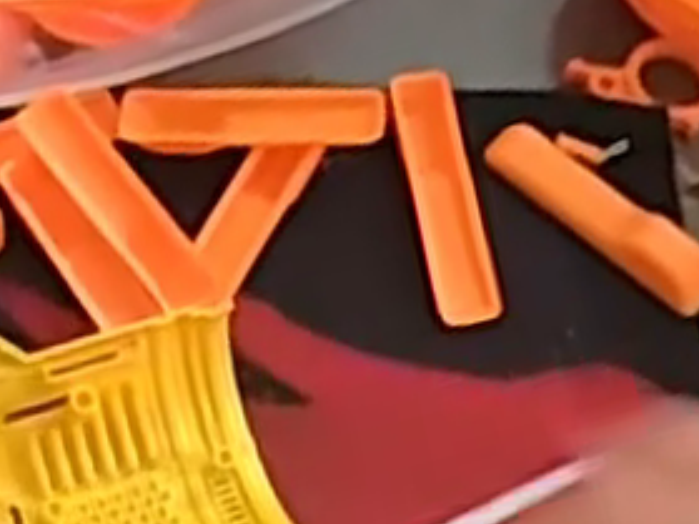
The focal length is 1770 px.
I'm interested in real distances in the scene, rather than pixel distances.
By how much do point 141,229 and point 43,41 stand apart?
5.2 cm

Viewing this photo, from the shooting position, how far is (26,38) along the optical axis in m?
0.413

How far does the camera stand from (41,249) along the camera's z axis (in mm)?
405

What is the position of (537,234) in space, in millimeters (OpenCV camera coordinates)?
(45, -7, 436)

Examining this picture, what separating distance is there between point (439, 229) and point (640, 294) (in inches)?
1.97

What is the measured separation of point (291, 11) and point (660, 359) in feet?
0.390

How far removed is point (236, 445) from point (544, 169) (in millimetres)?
105

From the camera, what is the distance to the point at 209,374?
0.389 metres

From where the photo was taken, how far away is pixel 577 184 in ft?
1.424

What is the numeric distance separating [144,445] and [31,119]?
8.1 cm

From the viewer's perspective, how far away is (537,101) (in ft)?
1.457

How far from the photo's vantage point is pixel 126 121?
16.76 inches

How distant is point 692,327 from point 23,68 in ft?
0.554

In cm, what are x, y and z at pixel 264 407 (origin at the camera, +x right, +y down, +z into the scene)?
(-2.0, 3.4, 41.1)

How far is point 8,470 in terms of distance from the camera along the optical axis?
37.9 cm

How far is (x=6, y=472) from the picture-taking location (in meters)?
0.379

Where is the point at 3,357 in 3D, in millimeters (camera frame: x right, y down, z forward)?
(-72, 20, 365)

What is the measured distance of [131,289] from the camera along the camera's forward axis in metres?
0.401
